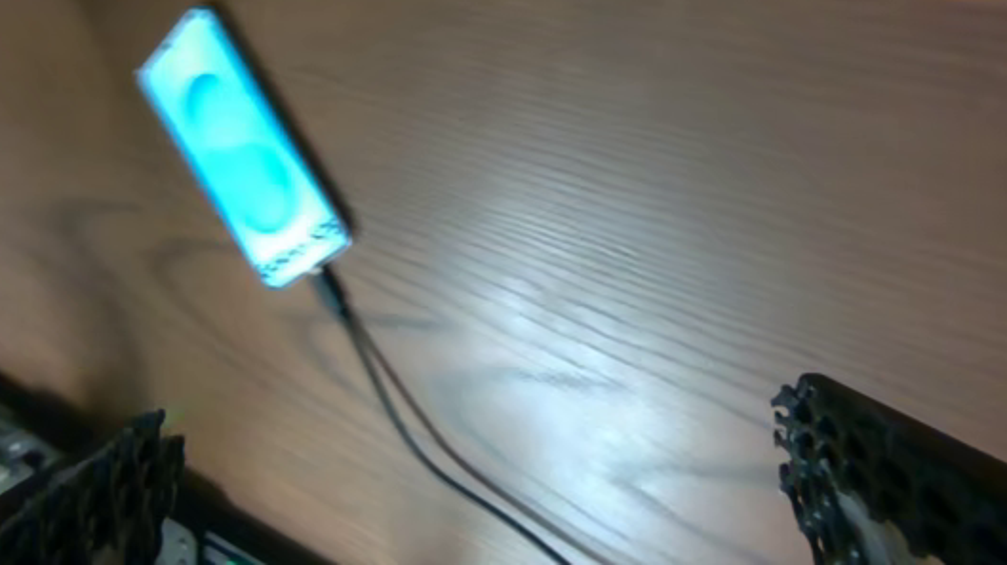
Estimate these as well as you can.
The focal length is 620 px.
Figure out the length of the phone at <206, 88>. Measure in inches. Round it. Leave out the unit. 6
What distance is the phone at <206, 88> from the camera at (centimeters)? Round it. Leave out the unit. 32
